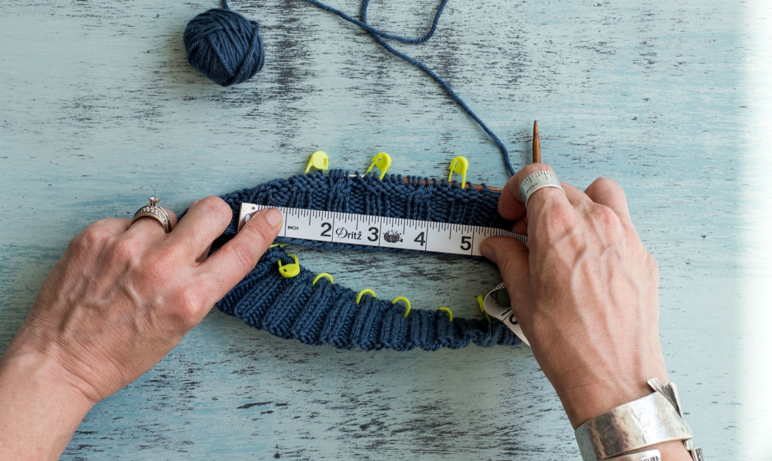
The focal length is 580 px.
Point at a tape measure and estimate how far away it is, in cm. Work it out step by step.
Location: (380, 231)
Edge pixels: (238, 217), (526, 243)
Apparent span = sqrt((526 - 238)^2 + (243 - 217)^2) = 289 px
Physical span: about 15.8 cm
Depth = focal length * physical span / apparent span = 580 * 15.8 / 289 = 31.7 cm
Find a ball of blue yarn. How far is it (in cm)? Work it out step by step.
Location: (224, 45)
Edge pixels: (188, 22), (259, 70)
Apparent span = sqrt((259 - 188)^2 + (70 - 22)^2) = 86 px
Physical span: about 4.5 cm
Depth = focal length * physical span / apparent span = 580 * 4.5 / 86 = 30.3 cm
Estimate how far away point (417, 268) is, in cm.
32.7
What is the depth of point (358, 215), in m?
0.319
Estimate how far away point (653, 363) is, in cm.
25.5
